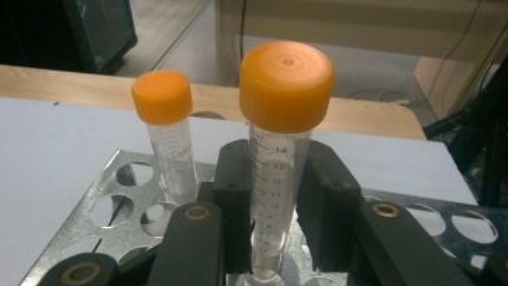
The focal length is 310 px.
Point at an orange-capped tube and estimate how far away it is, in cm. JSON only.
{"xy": [161, 95], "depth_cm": 10.5}
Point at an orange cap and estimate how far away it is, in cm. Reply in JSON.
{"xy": [286, 72], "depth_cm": 5.7}
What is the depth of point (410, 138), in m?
0.340
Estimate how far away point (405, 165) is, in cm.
28.0
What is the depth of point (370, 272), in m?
0.070
